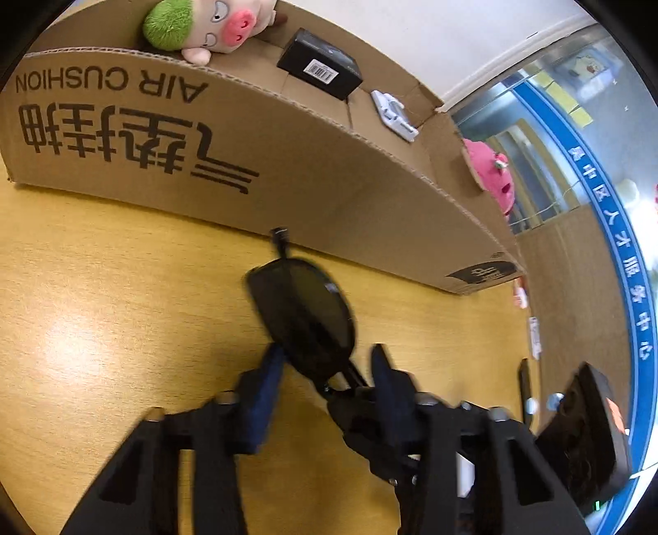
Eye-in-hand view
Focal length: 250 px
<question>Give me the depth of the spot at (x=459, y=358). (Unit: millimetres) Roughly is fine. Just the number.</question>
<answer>229</answer>
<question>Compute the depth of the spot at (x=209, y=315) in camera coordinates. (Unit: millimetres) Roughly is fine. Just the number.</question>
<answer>113</answer>
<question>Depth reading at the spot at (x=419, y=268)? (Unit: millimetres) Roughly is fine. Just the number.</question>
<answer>181</answer>
